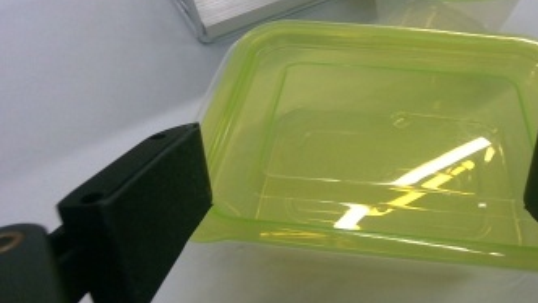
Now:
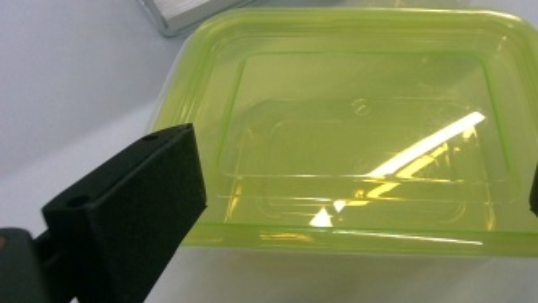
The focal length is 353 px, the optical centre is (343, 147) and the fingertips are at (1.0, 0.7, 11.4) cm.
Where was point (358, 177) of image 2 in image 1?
[384, 185]
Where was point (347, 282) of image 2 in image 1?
[369, 288]
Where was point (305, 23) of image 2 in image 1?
[344, 37]
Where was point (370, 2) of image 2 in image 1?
[400, 23]
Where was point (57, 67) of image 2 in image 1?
[97, 66]
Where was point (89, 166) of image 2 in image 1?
[103, 163]
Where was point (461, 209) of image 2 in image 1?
[485, 223]
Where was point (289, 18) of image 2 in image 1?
[328, 32]
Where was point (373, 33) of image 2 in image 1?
[411, 50]
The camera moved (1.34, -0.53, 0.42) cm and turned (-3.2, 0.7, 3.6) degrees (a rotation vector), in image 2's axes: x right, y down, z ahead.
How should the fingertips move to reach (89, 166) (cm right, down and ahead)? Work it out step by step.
Same point in image 1: (103, 163)
Lens distortion: small
Without the rotation = (103, 163) rotated by (3.2, -0.7, -3.6) degrees = (98, 159)
Shift in x = 98 - 89 = 9 px, too small to triangulate
Depth ≈ 18.0 cm
Right of the camera ≈ -13.1 cm
Down from the camera ≈ 0.9 cm
Offset = (right, down, depth) - fingertips = (-13.1, 0.9, 18.0) - (1.0, 0.7, 11.4) = (-14.1, 0.2, 6.6) cm
If I closed now, would that point be between the fingertips? no
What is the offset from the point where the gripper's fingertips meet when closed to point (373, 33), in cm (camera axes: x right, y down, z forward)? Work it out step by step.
Same point in image 1: (411, 50)
Lens distortion: small
Without the rotation = (411, 50) rotated by (3.2, -0.7, -3.6) degrees = (401, 25)
Shift in x = 401 - 373 = 28 px
Pixels from centre = 401 - 343 = 58 px
Depth = (focal length · move right - pixels from centre · move ahead) / shift = (353 · 1.34 - 58 · 0.42) / 28 = (473.02 - 24.36) / 28 = 448.66 / 28 = 16.0 cm
Right of the camera = (x - centre x) · depth / focal length = (373 - 343) · 16.0 / 353 = 1.4 cm
Down from the camera = (y - centre y) · depth / focal length = (33 - 147) · 16.0 / 353 = -5.2 cm
Offset = (right, down, depth) - fingertips = (1.4, -5.2, 16.0) - (1.0, 0.7, 11.4) = (0.4, -5.9, 4.6) cm
If I closed now, would that point be between the fingertips? no
